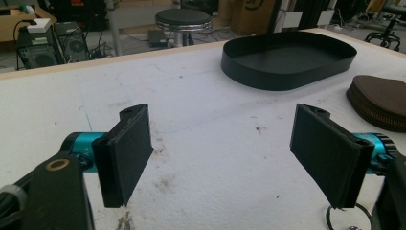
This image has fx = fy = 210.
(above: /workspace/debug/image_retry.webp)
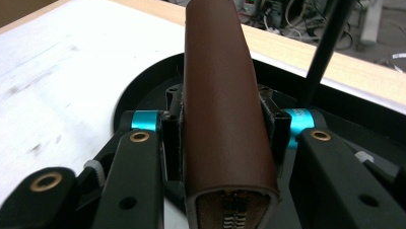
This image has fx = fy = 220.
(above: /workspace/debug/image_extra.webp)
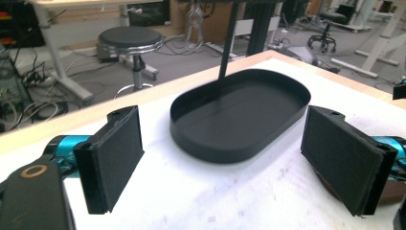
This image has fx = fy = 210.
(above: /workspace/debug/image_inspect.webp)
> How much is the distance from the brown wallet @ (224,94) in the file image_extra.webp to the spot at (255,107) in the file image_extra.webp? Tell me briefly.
Roughly 0.5 inches.
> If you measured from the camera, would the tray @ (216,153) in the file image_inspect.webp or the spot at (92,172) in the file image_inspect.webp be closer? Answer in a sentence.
The closer one is the spot at (92,172) in the file image_inspect.webp.
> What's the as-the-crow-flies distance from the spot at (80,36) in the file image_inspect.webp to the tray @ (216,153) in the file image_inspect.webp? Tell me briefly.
63.1 inches
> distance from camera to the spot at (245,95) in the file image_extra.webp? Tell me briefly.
3.6 inches or so.
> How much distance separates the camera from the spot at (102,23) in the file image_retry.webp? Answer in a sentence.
It's about 86.9 inches away.
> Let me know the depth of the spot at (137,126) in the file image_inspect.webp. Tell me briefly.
Maybe 3.8 inches.
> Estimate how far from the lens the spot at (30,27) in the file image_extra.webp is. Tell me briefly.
Looks like 15.5 inches.
